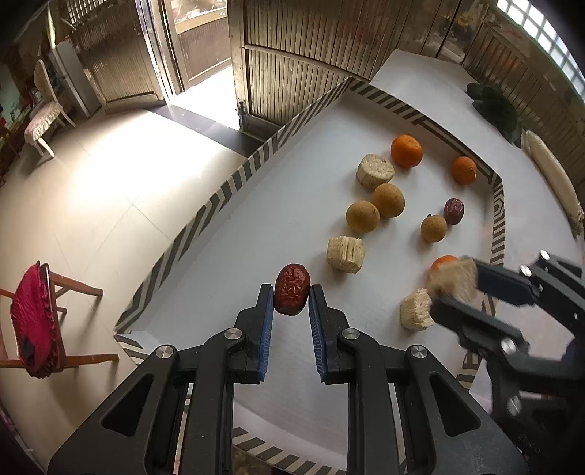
depth excess of the point at (113, 361) over the point at (257, 175) ... 558mm
depth excess of the point at (156, 129) over the point at (445, 285) ... 1155mm
depth excess of the point at (152, 141) over the point at (392, 202) ... 1045mm
camera range to the point at (236, 379) ... 67mm
